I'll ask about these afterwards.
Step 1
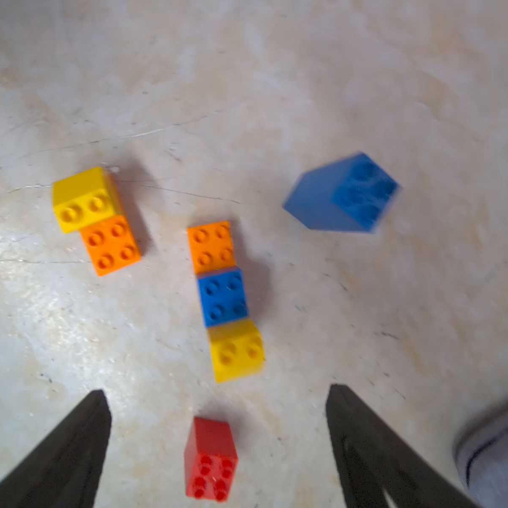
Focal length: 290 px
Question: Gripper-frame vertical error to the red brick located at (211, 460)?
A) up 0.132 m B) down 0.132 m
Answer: B) down 0.132 m

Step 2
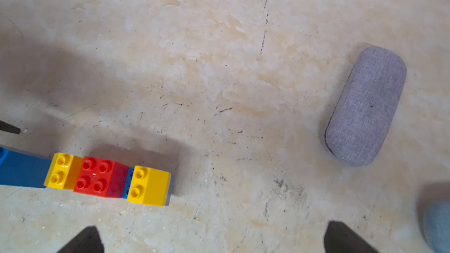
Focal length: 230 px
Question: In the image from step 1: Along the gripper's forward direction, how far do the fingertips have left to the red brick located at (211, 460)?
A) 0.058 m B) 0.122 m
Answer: A) 0.058 m

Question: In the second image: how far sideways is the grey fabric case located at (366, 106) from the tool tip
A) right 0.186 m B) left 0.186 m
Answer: A) right 0.186 m

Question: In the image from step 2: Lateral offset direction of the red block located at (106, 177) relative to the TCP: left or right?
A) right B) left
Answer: B) left

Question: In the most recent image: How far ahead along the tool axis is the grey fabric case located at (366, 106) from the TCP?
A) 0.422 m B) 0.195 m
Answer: B) 0.195 m

